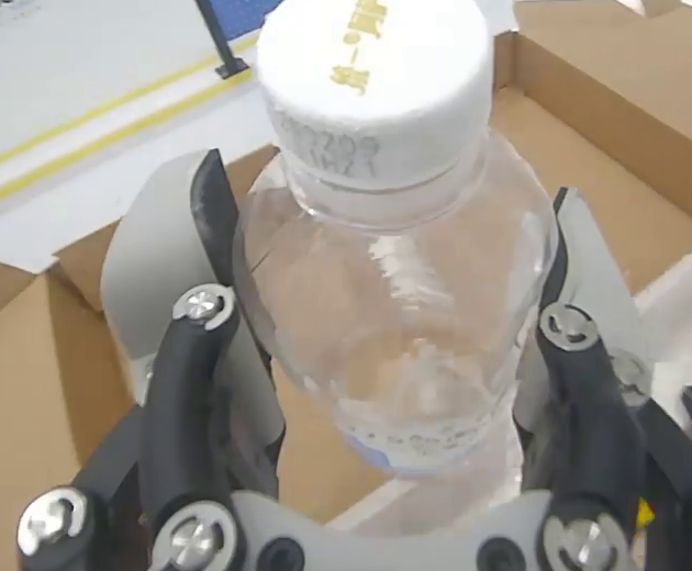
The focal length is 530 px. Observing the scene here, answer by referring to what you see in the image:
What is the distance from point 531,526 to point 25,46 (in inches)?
96.93

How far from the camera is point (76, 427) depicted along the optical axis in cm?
36.2

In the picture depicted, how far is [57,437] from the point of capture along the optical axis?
1.177 ft

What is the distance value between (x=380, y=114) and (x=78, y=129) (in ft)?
8.314

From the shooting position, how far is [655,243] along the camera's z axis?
39.8cm

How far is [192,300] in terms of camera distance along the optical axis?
101mm

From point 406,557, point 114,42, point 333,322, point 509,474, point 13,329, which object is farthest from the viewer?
point 114,42

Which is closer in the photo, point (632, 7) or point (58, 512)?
point (58, 512)

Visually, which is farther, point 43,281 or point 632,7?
point 632,7

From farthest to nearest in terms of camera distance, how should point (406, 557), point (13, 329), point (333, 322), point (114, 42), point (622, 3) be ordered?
point (114, 42) → point (622, 3) → point (13, 329) → point (333, 322) → point (406, 557)

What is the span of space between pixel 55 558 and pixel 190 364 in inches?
1.19

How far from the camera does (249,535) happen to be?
0.070 m

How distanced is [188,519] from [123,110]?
8.240ft

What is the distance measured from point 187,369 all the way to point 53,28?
2395 mm

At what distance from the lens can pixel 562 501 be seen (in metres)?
0.069

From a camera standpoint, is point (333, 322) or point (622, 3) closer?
point (333, 322)

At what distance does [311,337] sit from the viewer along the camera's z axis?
0.106m

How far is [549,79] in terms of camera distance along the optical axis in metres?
0.487

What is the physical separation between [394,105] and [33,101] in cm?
252.1

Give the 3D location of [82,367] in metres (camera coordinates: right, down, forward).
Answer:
(-0.194, 0.059, 0.415)

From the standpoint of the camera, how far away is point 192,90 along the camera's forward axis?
2230mm

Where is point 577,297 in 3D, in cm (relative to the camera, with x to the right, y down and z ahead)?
(4.5, 0.3, 10.1)

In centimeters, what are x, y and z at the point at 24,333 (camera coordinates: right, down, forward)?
(-24.1, 3.5, 41.9)
